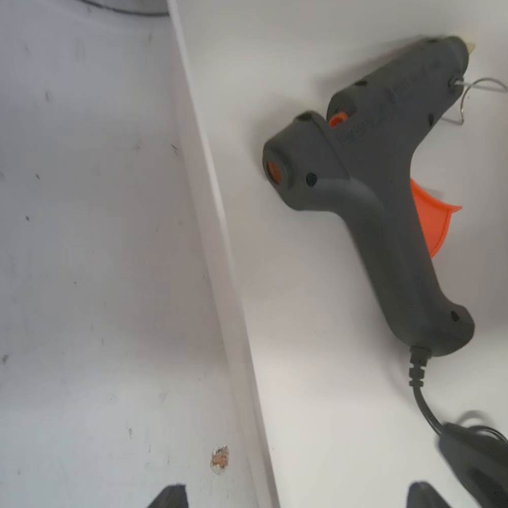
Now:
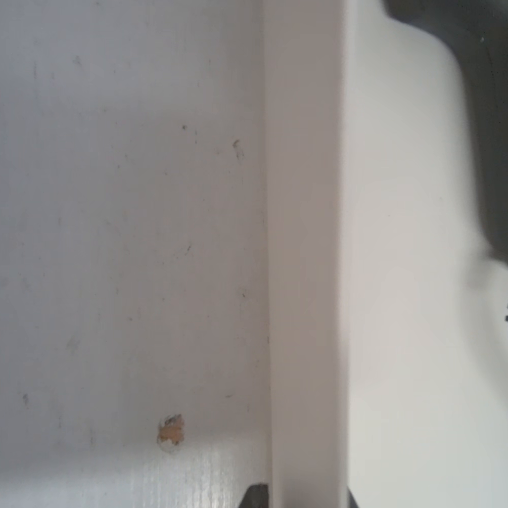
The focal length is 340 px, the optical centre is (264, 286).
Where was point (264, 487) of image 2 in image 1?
on the gripper
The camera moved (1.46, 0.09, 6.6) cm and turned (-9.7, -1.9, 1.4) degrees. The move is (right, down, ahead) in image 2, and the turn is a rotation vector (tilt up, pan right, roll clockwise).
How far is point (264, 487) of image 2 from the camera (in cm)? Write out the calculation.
Match in image 1: it moves with the camera, so can't triangulate
Depth by eye ≈ 9.1 cm
